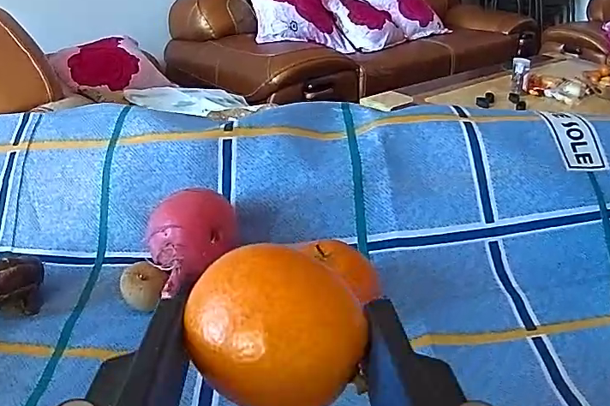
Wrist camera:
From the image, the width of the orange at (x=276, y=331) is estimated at 3.8cm.
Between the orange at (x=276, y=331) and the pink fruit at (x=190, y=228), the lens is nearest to the orange.
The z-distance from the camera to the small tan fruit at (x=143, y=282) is 25.6cm.
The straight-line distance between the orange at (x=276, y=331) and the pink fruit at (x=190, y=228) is 17.1cm.
